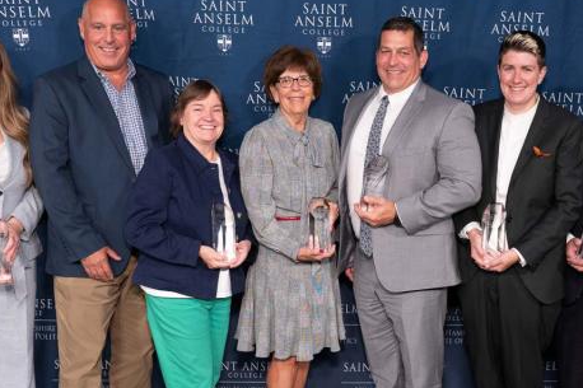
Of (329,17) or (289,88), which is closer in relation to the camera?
(289,88)

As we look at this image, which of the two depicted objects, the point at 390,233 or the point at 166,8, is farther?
the point at 166,8

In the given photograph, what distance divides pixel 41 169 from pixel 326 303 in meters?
1.11

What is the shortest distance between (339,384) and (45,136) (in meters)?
1.73

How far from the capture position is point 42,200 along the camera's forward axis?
2.69m

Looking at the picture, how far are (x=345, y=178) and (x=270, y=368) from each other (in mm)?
784

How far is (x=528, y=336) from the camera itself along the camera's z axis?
251 centimetres

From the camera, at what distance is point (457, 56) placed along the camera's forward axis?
3.15m

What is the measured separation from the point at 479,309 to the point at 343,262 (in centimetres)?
55

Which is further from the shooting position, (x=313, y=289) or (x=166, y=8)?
(x=166, y=8)

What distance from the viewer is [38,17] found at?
3.26 metres

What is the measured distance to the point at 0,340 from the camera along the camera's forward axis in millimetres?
2719

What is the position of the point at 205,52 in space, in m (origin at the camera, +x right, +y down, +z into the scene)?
(-0.37, -0.62, 3.24)

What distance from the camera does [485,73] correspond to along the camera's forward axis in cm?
315

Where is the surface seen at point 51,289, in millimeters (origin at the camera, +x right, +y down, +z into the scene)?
(-1111, 452, 3517)

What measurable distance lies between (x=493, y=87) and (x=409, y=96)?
0.77 metres

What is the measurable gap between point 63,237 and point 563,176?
178 cm

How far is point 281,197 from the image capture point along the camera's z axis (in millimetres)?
2590

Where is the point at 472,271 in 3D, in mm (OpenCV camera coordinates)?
(666, 285, 2564)

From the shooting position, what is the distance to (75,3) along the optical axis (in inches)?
128

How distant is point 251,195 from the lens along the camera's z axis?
2.58 m
